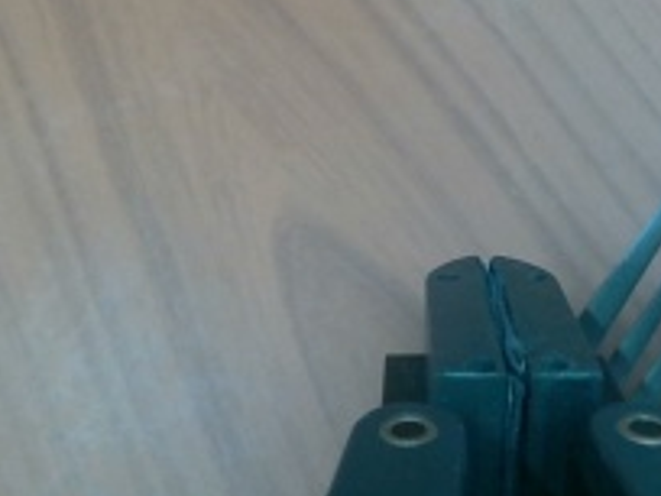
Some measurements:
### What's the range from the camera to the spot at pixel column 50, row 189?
13.5 cm.

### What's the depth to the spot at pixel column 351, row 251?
12.1 cm.

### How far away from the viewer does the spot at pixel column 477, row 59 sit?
12.8 cm.

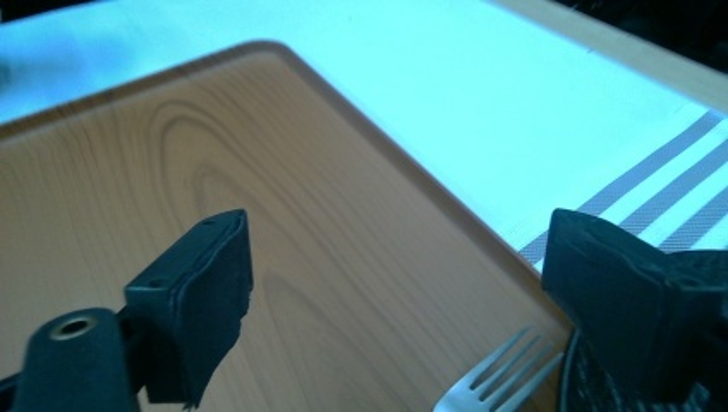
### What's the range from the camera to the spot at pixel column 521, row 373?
17.7 cm.

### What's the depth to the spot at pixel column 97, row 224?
23.5 cm.

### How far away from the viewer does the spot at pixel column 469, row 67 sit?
34.0 cm.

